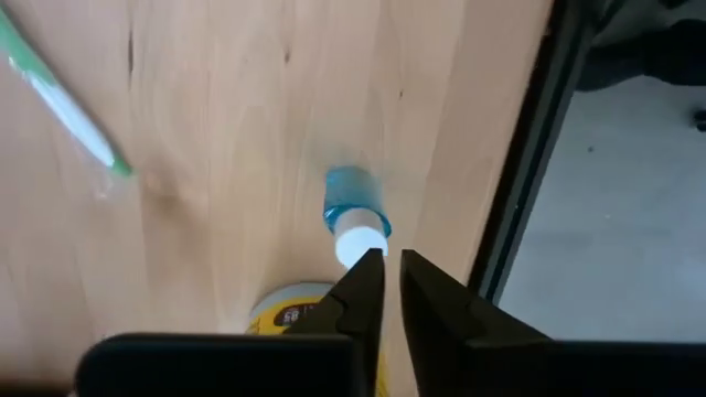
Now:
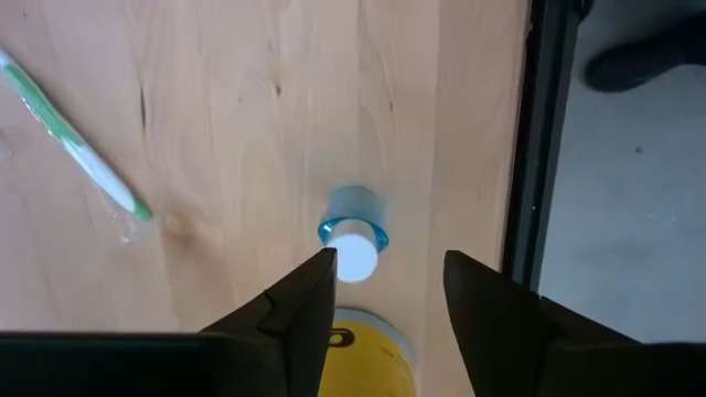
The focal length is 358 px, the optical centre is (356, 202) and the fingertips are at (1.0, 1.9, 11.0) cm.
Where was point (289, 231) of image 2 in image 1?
[280, 202]
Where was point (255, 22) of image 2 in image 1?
out of view
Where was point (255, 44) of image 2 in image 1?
[268, 4]
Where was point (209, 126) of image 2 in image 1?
[206, 83]
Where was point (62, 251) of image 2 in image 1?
[21, 197]
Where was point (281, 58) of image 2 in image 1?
[296, 23]
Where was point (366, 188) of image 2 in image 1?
[364, 170]
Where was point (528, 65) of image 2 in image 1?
[538, 70]
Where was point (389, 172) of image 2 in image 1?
[390, 158]
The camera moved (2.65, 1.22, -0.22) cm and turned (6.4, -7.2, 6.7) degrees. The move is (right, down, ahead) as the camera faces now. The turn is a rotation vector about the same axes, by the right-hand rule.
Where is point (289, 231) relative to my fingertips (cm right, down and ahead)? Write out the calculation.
In image 1: (280, 202)
Lens distortion: small
Corrected for the turn = (280, 202) rotated by (-6.4, 7.2, -6.7) degrees = (328, 248)
Shift in x = 328 - 289 = 39 px
Pixels from centre = 328 - 356 = -28 px
Depth = (focal length × move right - pixels from centre × move ahead) / shift = (358 × 2.65 - (-28) × (-0.22)) / 39 = (948.7 - 6.16) / 39 = 942.54 / 39 = 24.2 cm
Right of the camera = (x - centre x) × depth / focal length = (289 - 356) × 24.2 / 358 = -4.5 cm
Down from the camera = (y - centre y) × depth / focal length = (231 - 202) × 24.2 / 358 = 2.0 cm
From the fingertips = (right, down, depth) - fingertips = (-4.5, 2.0, 24.2) - (1.0, 1.9, 11.0) = (-5.5, 0.1, 13.2) cm
Is that point where the fingertips would close? no
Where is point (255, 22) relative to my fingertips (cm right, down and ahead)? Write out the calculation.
In image 1: out of view, so can't triangulate
Depth ≈ 20.8 cm
Right of the camera = (x - centre x) × depth / focal length = (255 - 356) × 20.8 / 358 = -5.9 cm
Down from the camera = (y - centre y) × depth / focal length = (22 - 202) × 20.8 / 358 = -10.5 cm
From the fingertips = (right, down, depth) - fingertips = (-5.9, -10.5, 20.8) - (1.0, 1.9, 11.0) = (-6.9, -12.4, 9.8) cm
Is that point where the fingertips would close? no
